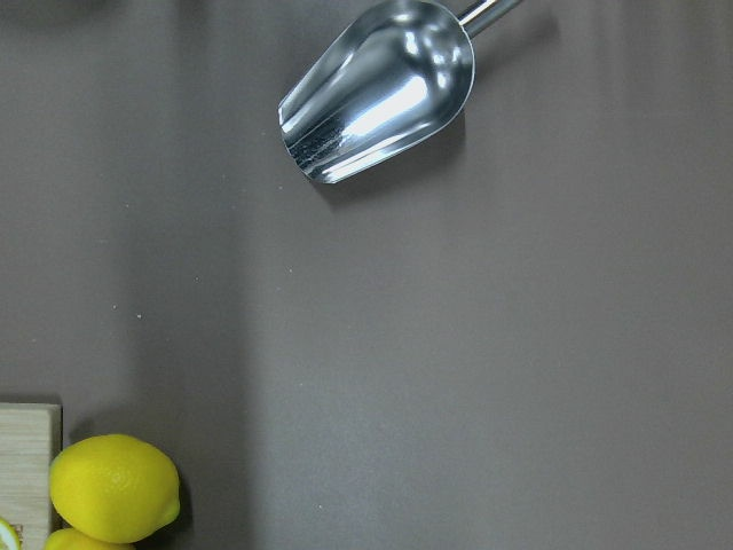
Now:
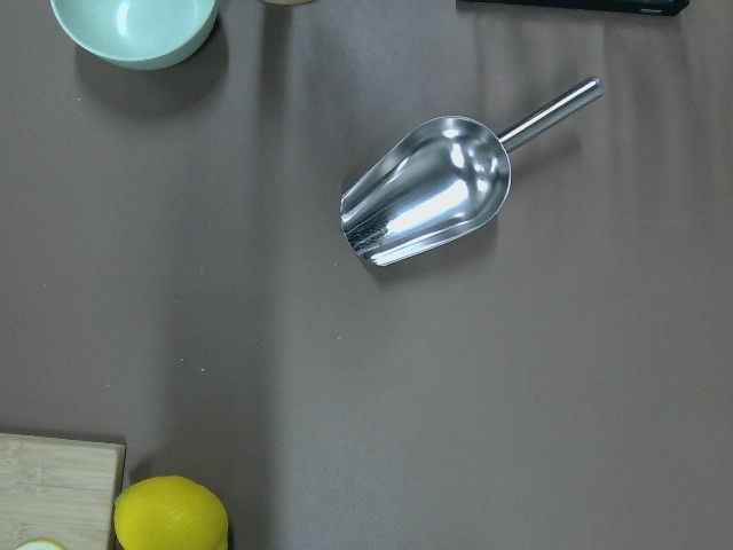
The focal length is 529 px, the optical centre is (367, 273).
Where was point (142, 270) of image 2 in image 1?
[59, 208]
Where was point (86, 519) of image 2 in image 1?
[23, 487]
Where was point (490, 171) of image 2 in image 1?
[452, 62]
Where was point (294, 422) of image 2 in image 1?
[248, 367]
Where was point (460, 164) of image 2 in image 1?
[416, 55]
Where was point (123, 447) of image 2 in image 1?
[57, 406]
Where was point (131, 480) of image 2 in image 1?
[70, 441]
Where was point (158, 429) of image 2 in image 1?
[96, 384]
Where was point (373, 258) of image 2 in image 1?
[323, 175]
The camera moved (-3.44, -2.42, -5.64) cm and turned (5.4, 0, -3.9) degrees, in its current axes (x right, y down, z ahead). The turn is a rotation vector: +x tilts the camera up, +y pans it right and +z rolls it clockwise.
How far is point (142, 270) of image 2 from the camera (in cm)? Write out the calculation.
Match in image 1: (59, 208)
Lens distortion: small
With the camera's turn undone = (59, 208) rotated by (-5.4, 0, 3.9) degrees = (65, 238)
Disparity in x = 65 - 142 = -77 px
Pixels from centre = 65 - 367 = -302 px
Depth = (focal length * move right - pixels from centre * move ahead) / disparity = (529 * (-3.44) - (-302) * (-5.64)) / (-77) = (-1819.76 - 1703.28) / (-77) = -3523.04 / (-77) = 45.8 cm
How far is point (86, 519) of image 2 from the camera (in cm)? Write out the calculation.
Match in image 1: (23, 487)
Lens distortion: small
With the camera's turn undone = (23, 487) rotated by (-5.4, 0, 3.9) degrees = (-8, 522)
Disparity in x = -8 - 86 = -94 px
Pixels from centre = -8 - 367 = -375 px
Depth = (focal length * move right - pixels from centre * move ahead) / disparity = (529 * (-3.44) - (-375) * (-5.64)) / (-94) = (-1819.76 - 2115) / (-94) = -3934.76 / (-94) = 41.9 cm
